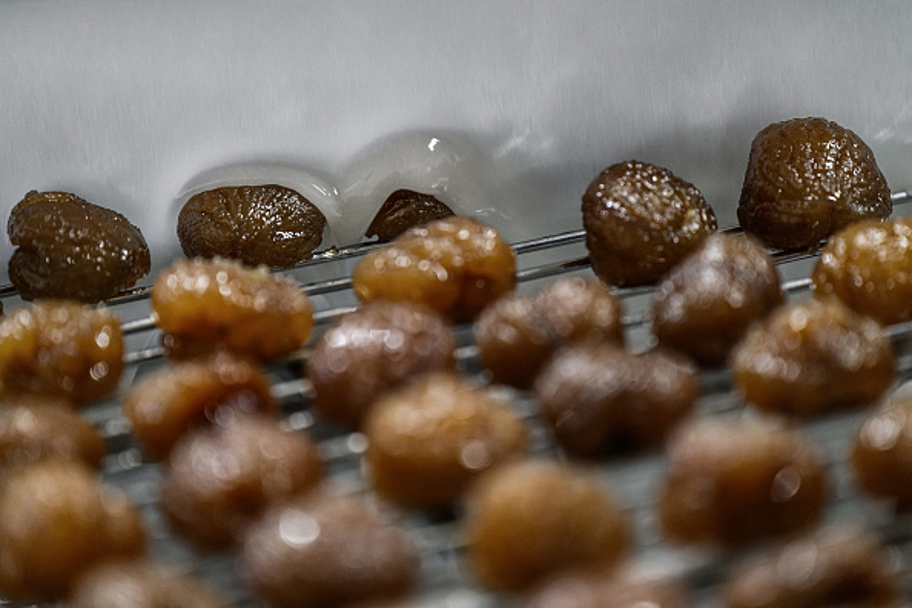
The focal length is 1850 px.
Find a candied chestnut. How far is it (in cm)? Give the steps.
Position in the image: (740, 482)
Endpoints: (662, 492), (823, 475)
Span in pixels = √((823 - 662)² + (492 - 475)²) = 162 px
True span ≈ 3.0 cm
Depth = focal length × true span / span in pixels = 1850 × 3.0 / 162 = 34.3 cm
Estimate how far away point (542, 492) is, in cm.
33.1
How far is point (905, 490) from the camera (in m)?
0.352
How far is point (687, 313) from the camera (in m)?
0.411
